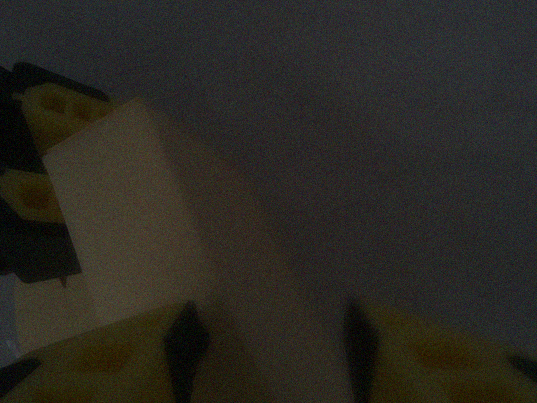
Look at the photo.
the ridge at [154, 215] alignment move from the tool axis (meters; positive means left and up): [0.036, 0.017]
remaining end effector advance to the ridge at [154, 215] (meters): 0.027
